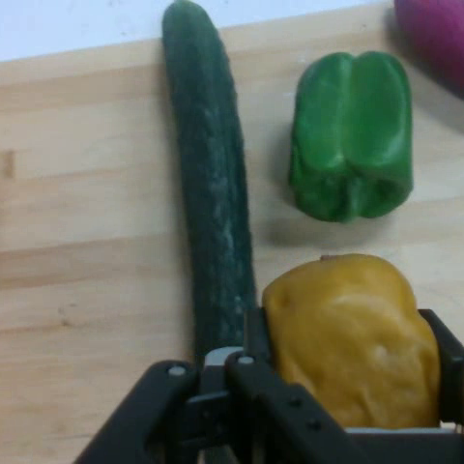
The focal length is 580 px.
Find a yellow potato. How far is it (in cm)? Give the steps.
Position in the image: (352, 338)
Edges: (276, 363), (431, 332)
Size in the image = sqrt((431 - 276)^2 + (363 - 332)^2) = 158 px
True size ≈ 4.1 cm
Depth = focal length * true size / size in the image = 580 * 4.1 / 158 = 15.1 cm
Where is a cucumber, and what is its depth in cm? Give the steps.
Position in the image: (203, 99)
Edges: (182, 182), (244, 176)
Size in the image = sqrt((244 - 182)^2 + (182 - 176)^2) = 62 px
True size ≈ 3.5 cm
Depth = focal length * true size / size in the image = 580 * 3.5 / 62 = 32.7 cm
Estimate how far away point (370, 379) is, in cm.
13.9
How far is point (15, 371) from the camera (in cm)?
33.4
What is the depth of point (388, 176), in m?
0.29
